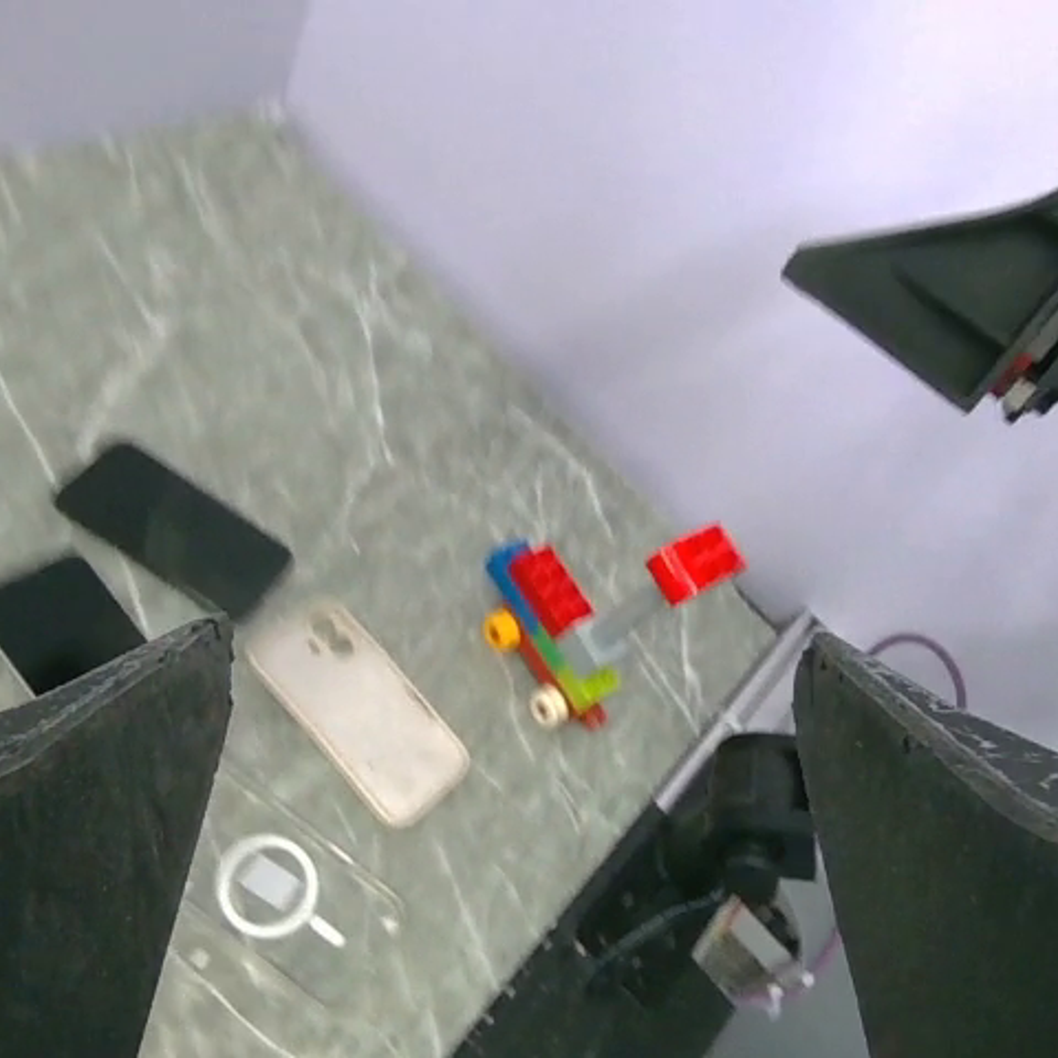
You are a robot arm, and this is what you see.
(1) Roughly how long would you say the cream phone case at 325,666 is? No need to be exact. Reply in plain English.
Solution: Measured end to end, the cream phone case at 325,666 is approximately 6 in.
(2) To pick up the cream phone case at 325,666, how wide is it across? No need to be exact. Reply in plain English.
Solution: The cream phone case at 325,666 measures 3 in across.
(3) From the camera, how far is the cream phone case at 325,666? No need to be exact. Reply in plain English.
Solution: The distance from the camera to the cream phone case at 325,666 is 25 in.
